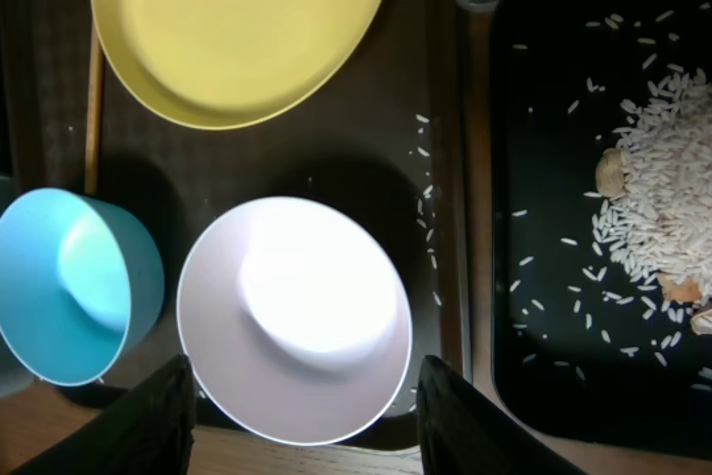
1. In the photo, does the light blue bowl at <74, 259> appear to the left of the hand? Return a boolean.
true
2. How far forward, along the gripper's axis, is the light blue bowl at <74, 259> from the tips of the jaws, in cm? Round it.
about 20 centimeters
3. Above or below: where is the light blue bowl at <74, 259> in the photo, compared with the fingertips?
above
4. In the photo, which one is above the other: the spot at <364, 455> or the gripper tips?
the gripper tips
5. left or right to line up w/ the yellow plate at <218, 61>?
left
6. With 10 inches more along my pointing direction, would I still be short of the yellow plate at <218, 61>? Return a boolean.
false
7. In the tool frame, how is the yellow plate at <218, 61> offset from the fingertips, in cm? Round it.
5 centimeters left, 6 centimeters up and 20 centimeters forward
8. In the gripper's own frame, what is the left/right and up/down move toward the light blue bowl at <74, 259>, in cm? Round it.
16 centimeters left and 7 centimeters down
